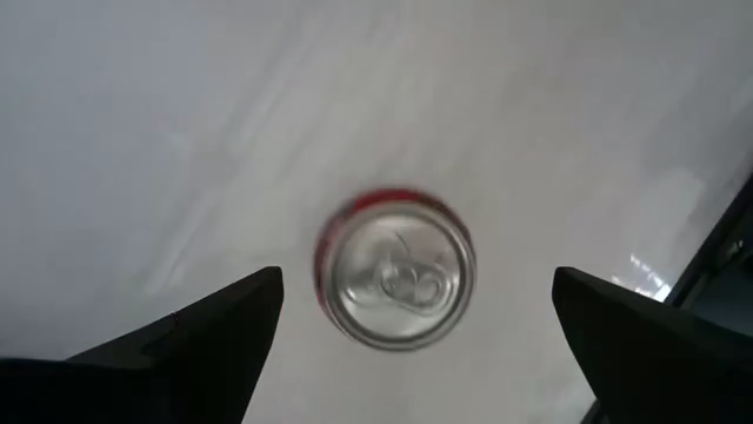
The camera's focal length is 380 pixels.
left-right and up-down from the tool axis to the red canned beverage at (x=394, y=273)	left 0.1 cm, down 7.1 cm
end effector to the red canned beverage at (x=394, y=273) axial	13.6 cm
